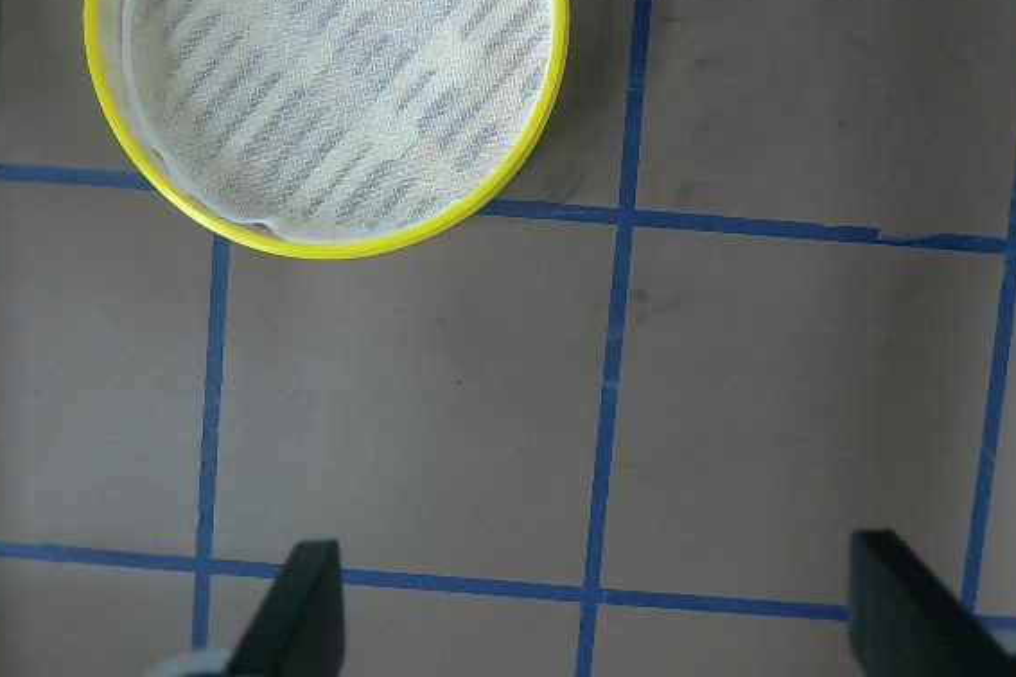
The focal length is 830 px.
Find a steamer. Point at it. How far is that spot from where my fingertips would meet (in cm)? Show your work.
Where the fingertips would meet: pixel (589, 552), depth ≈ 16.0 cm
Steamer: pixel (327, 36), depth ≈ 40.8 cm
Forward = object depth - fingertip depth = 40.8 - 16.0 = 24.8 cm
Right of the fingertips ≈ -11.2 cm
Down from the fingertips ≈ -16.0 cm
Straight-line distance = sqrt(forward^2 + right^2 + down^2) = sqrt(24.8^2 + (-11.2)^2 + (-16.0)^2) = 31.6 cm
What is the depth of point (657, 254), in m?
0.503
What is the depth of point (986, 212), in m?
0.501
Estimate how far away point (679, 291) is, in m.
0.505
